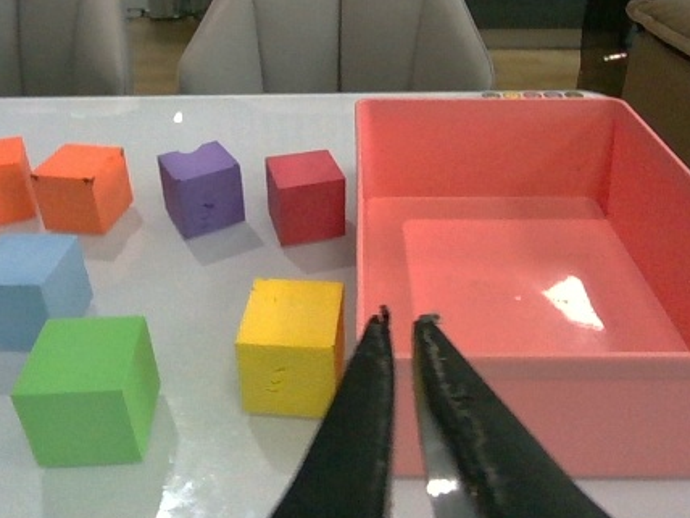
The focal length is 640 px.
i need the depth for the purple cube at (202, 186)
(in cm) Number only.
56.2

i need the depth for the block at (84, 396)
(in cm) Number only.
34.9

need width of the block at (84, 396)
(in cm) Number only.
9.0

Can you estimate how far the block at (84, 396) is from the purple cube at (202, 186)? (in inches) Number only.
9.6

